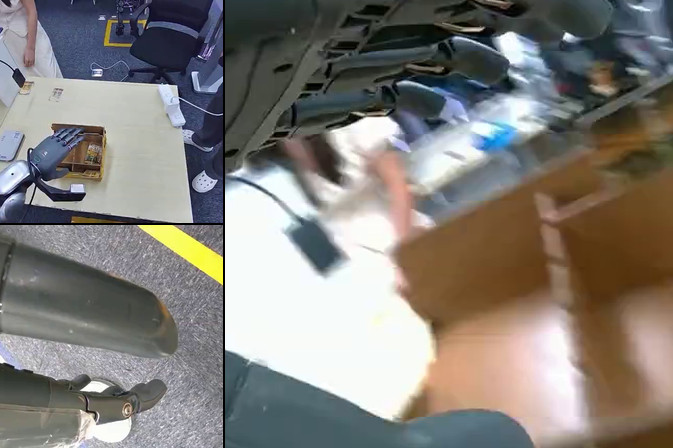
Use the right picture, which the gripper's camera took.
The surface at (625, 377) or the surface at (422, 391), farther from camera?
the surface at (422, 391)

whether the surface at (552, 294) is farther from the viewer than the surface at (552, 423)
yes

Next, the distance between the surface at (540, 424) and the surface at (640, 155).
123 mm

